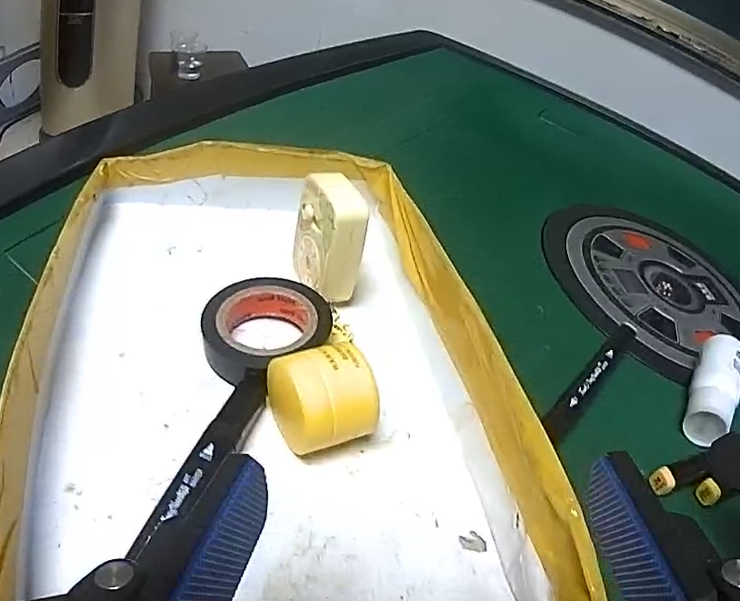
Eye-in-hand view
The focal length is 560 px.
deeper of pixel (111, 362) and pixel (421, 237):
pixel (421, 237)
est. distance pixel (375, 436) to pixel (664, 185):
20.5 inches
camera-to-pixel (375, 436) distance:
9.1 inches
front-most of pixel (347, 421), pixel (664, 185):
pixel (347, 421)
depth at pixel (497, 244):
15.2 inches
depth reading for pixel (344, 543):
7.5 inches
